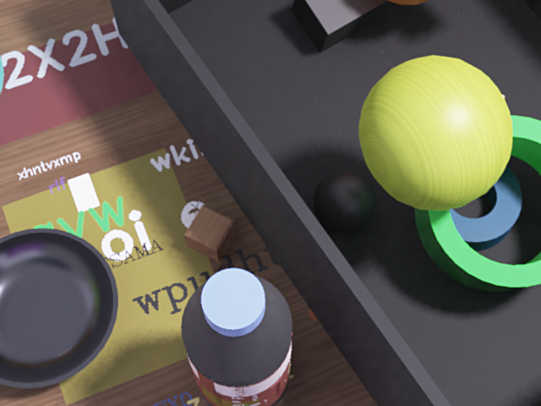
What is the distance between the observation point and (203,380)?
1.783 feet

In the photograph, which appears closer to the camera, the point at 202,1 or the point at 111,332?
the point at 111,332

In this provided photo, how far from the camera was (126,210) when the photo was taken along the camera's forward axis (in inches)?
26.15

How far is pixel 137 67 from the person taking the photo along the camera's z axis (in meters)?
0.705

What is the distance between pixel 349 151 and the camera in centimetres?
67.6

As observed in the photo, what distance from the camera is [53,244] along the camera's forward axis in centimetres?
63.9

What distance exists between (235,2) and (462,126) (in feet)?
0.862

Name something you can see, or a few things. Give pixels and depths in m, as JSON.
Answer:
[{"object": "bowl", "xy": [52, 306], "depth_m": 0.635}]

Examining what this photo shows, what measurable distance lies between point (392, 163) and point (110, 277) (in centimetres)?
19.8

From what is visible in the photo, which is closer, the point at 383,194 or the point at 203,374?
the point at 203,374

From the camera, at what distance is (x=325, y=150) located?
676 mm

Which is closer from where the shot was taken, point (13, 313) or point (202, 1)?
point (13, 313)

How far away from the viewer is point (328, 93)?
693 millimetres

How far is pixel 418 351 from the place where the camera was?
2.048 ft

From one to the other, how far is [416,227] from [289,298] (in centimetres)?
9.4

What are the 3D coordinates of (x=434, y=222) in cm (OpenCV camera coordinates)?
(9.5, 1.2, 58.8)

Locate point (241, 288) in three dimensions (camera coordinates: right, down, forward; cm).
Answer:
(-1.4, 4.1, 48.2)

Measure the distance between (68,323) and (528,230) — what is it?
11.74 inches
